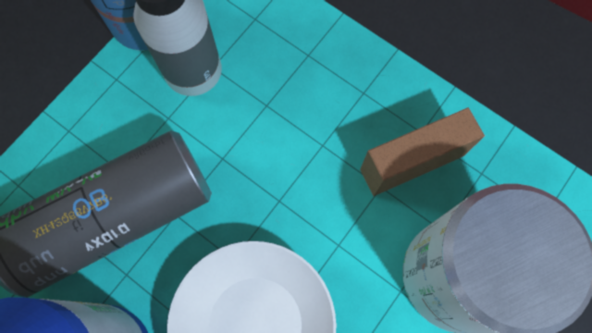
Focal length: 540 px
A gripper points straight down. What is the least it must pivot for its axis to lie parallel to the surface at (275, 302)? Approx. 90°
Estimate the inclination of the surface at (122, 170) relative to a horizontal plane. Approx. 20°
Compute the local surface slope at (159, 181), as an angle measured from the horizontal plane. Approx. 19°
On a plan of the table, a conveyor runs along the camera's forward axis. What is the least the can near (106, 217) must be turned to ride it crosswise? Approx. 29°
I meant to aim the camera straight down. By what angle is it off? Approx. 16°
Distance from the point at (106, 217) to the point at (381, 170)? Approx. 16.9 cm
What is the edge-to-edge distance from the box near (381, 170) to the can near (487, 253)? Approx. 3.4 cm
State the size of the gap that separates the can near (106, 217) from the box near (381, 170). Approx. 10.3 cm
